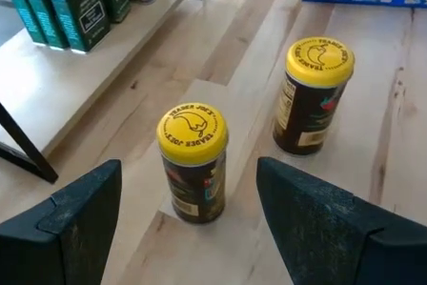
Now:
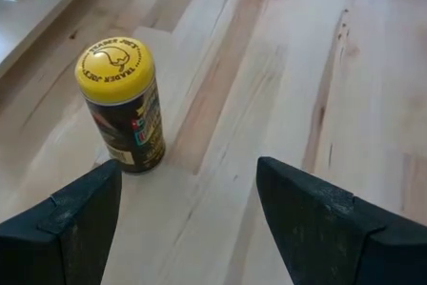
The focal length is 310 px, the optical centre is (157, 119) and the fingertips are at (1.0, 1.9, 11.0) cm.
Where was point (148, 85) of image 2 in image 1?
[222, 149]
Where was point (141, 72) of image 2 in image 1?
[218, 139]
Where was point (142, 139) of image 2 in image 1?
[210, 195]
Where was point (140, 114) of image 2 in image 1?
[213, 174]
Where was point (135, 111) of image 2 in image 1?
[209, 172]
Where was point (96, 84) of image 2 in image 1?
[178, 147]
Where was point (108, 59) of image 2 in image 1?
[187, 124]
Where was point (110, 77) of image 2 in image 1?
[190, 142]
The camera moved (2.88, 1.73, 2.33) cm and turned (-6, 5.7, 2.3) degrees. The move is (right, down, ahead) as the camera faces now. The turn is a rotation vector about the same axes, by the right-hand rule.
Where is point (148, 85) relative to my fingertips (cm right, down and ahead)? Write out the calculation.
In image 1: (222, 149)
Lens distortion: small
With the camera's turn undone = (222, 149) rotated by (6, -5.7, -2.3) degrees = (191, 114)
Shift in x = 191 - 148 = 43 px
Pixels from centre = 191 - 157 = 34 px
Depth = (focal length * move right - pixels from centre * move ahead) / shift = (310 * 2.88 - 34 * 2.33) / 43 = (892.8 - 79.22) / 43 = 813.58 / 43 = 18.9 cm
Right of the camera = (x - centre x) * depth / focal length = (148 - 157) * 18.9 / 310 = -0.5 cm
Down from the camera = (y - centre y) * depth / focal length = (85 - 119) * 18.9 / 310 = -2.1 cm
From the fingertips = (right, down, depth) - fingertips = (-0.5, -2.1, 18.9) - (1.0, 1.9, 11.0) = (-1.5, -4.0, 7.9) cm
Between the fingers? no
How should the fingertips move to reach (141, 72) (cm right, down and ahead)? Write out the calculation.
In image 1: (218, 139)
Lens distortion: small
With the camera's turn undone = (218, 139) rotated by (6, -5.7, -2.3) degrees = (187, 105)
Shift in x = 187 - 141 = 46 px
Pixels from centre = 187 - 157 = 30 px
Depth = (focal length * move right - pixels from centre * move ahead) / shift = (310 * 2.88 - 30 * 2.33) / 46 = (892.8 - 69.9) / 46 = 822.9 / 46 = 17.9 cm
Right of the camera = (x - centre x) * depth / focal length = (141 - 157) * 17.9 / 310 = -0.9 cm
Down from the camera = (y - centre y) * depth / focal length = (72 - 119) * 17.9 / 310 = -2.7 cm
From the fingertips = (right, down, depth) - fingertips = (-0.9, -2.7, 17.9) - (1.0, 1.9, 11.0) = (-1.9, -4.6, 6.9) cm
Between the fingers? no
